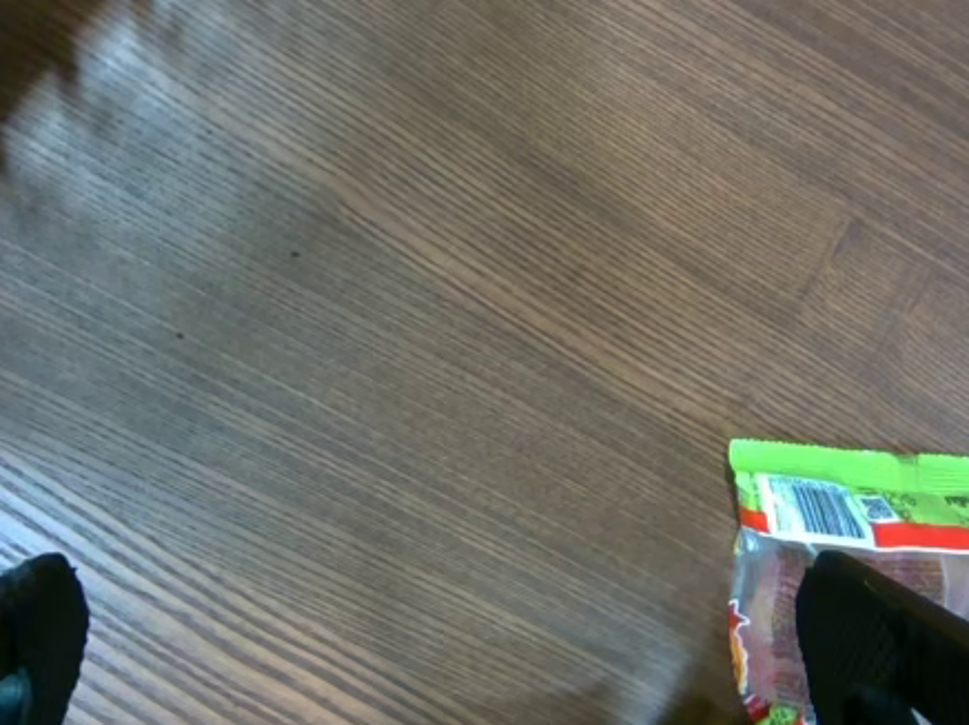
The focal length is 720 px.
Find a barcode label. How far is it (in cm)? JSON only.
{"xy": [814, 513], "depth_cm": 25.5}
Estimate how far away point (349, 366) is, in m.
0.242
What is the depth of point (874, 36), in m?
0.263
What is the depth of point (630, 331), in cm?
25.2
